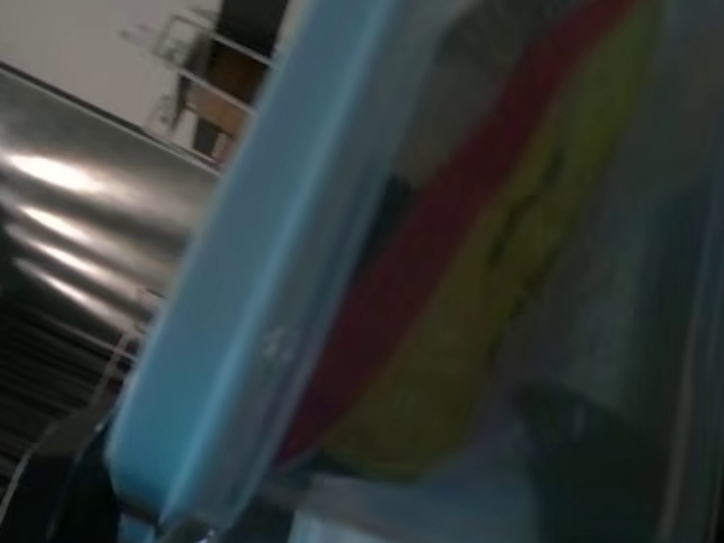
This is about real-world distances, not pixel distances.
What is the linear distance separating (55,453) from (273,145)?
0.039 metres

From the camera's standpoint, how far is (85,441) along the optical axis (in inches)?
3.11

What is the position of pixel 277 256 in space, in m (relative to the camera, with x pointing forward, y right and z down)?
(0.071, -0.008, -0.001)

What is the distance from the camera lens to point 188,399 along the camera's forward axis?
71mm

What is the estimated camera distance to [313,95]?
0.245ft

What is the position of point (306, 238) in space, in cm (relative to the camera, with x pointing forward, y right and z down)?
(7.2, -0.5, -0.3)

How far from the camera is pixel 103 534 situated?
84 mm

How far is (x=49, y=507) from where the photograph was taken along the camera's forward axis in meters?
0.072

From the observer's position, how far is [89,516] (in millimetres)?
79

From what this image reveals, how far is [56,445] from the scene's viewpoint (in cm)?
7.9

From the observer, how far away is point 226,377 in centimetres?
7.0

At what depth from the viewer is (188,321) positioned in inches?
2.78

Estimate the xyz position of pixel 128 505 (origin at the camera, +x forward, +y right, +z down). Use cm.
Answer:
(7.4, -2.3, 2.3)
